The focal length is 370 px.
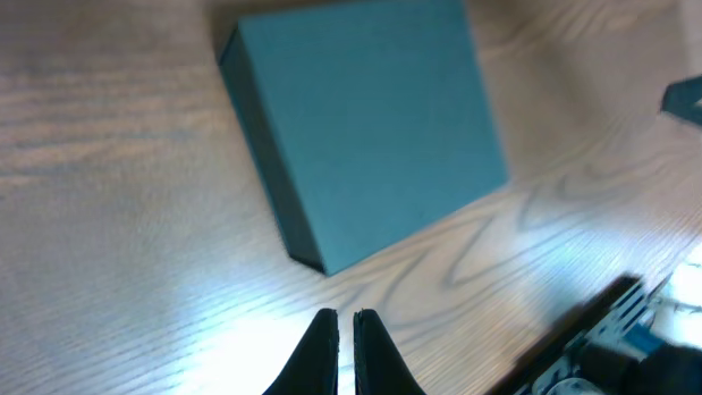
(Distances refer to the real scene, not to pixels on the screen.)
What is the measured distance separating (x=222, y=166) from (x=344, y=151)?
4.26 inches

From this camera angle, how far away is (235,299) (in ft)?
1.004

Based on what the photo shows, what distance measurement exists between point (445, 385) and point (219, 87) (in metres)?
0.386

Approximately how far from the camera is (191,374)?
290 mm

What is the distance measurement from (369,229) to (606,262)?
19.16 inches

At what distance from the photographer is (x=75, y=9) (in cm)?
25.7

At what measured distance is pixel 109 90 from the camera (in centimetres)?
26.6

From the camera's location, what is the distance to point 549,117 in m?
0.503

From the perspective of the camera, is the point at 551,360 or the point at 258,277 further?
the point at 551,360

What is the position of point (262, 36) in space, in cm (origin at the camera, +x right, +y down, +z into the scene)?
(-5.7, -10.3, 23.6)

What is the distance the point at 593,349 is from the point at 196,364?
47.5cm

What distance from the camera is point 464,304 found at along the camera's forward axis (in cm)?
42.7

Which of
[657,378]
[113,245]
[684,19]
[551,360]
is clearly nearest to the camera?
[113,245]

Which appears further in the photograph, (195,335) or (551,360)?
(551,360)

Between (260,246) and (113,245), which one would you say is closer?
(113,245)

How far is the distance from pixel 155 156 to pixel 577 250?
55.1 cm

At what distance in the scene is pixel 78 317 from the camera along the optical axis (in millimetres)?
256

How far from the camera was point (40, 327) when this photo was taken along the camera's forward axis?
246 mm

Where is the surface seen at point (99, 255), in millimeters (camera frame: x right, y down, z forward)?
(-181, 42, 262)

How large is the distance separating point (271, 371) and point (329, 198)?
17.3 cm

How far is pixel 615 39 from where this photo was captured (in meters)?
0.584

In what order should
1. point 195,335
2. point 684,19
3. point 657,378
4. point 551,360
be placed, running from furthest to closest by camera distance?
point 684,19, point 551,360, point 657,378, point 195,335

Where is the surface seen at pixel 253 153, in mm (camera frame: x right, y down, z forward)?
(-82, -37, 312)
